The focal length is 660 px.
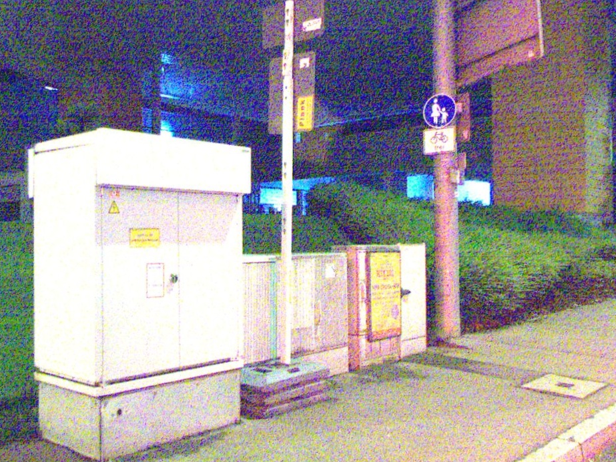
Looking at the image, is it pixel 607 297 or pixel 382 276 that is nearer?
pixel 382 276

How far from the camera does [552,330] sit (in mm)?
9483

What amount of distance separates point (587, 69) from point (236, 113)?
110 feet

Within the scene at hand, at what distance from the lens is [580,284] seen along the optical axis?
14936 mm

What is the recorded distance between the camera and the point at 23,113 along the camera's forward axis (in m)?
50.0

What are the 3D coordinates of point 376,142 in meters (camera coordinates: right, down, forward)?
(4.48, -5.90, 47.75)

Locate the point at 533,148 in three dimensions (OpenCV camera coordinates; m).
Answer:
(8.31, -3.03, 27.40)

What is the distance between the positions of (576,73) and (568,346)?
20.5 metres

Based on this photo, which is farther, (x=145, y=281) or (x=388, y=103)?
(x=388, y=103)

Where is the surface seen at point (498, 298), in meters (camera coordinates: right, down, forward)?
(2.59, 0.90, 10.00)

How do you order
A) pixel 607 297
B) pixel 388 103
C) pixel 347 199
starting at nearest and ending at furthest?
pixel 607 297 < pixel 347 199 < pixel 388 103

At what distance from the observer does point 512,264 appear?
10.3 m

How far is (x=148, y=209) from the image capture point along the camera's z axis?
4034 millimetres

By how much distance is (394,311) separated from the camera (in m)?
7.18

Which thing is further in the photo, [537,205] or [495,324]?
[537,205]

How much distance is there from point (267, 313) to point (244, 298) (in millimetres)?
830

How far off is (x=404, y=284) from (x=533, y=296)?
5.96 m

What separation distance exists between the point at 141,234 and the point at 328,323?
269cm

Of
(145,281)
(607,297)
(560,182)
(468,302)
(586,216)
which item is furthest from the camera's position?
(560,182)

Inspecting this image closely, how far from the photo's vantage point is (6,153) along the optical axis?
48.8m

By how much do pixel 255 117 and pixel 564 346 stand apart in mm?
51850

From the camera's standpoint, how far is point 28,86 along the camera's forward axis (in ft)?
166

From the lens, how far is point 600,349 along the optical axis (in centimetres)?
828
